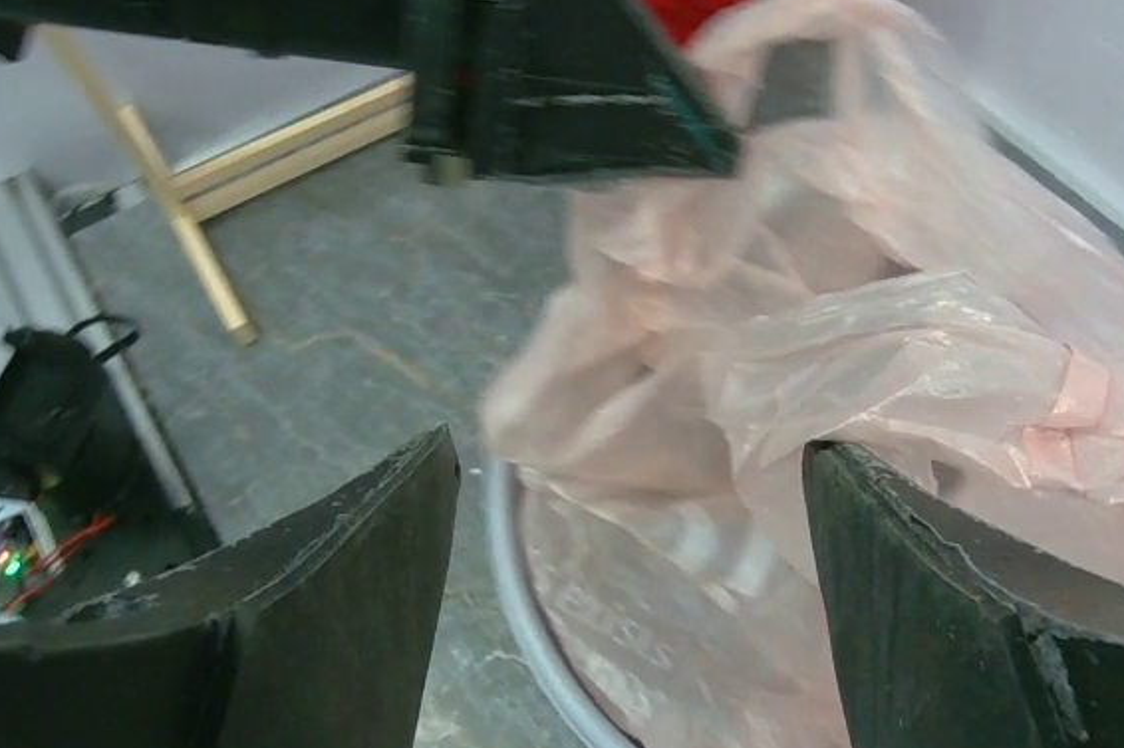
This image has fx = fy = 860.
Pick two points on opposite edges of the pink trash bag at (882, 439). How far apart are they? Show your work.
True size ≈ 20.4 cm
Edges: (624, 728), (1081, 218)
Size in pixels = sqrt((1081 - 624)^2 + (728 - 218)^2) = 685 px
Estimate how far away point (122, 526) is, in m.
0.553
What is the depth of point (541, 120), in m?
0.238
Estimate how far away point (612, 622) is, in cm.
27.2
